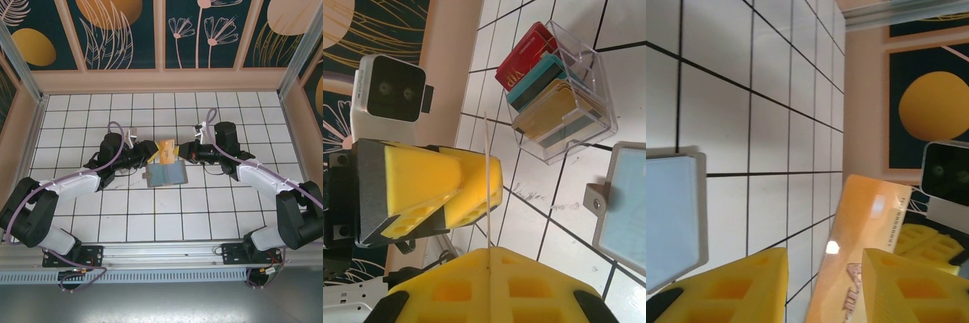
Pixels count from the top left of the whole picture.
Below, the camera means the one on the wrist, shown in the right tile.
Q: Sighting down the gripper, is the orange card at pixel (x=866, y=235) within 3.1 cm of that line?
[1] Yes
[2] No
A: [1]
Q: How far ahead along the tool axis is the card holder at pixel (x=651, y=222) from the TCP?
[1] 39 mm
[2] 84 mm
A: [2]
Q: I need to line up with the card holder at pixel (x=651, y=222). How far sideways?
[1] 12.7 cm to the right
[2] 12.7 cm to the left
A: [2]
